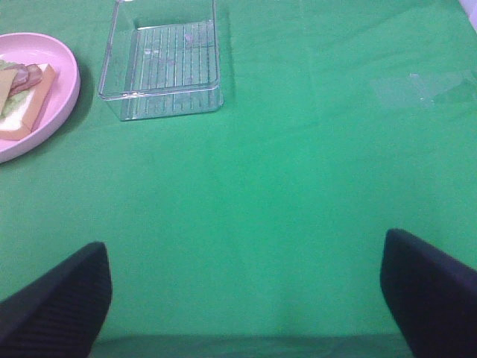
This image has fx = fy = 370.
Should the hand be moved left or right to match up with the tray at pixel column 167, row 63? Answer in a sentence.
From the hand's current position, the tray at pixel column 167, row 63 is to the left.
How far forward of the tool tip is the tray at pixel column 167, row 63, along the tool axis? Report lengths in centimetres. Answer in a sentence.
For the fingertips to be even with the tray at pixel column 167, row 63, the arm must advance 40.3 cm.
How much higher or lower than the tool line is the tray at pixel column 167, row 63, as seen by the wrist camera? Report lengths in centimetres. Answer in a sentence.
In the wrist camera image, the vertical offset of the tray at pixel column 167, row 63 from the gripper's pointing line is 2.2 cm up.
